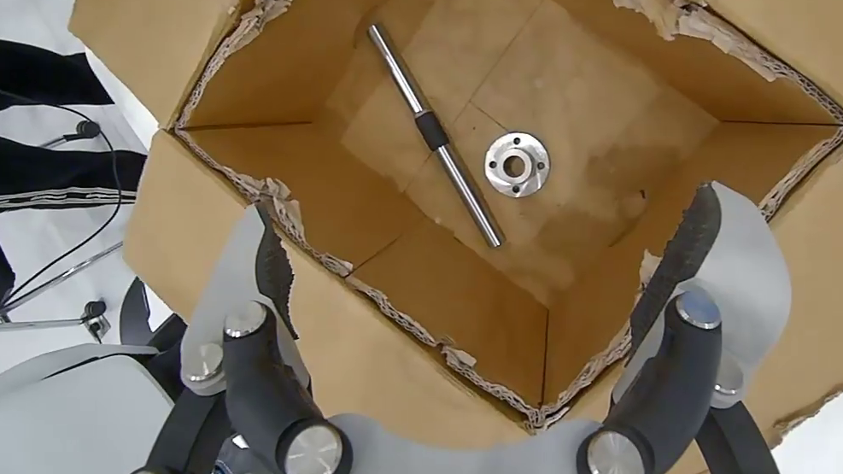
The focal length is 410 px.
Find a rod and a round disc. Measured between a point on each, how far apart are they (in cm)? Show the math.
Rod: at (434, 136), depth ≈ 36.8 cm
Round disc: at (515, 166), depth ≈ 36.7 cm
Offset in the image plane ≈ 7.8 cm
Depth offset = 36.8 - 36.7 = 0.1 cm
Total distance = sqrt(offset in the image plane^2 + depth offset^2) = sqrt(7.8^2 + 0.1^2) = 7.8 cm
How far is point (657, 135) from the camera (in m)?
0.339
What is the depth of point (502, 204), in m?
0.377
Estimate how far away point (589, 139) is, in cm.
35.3
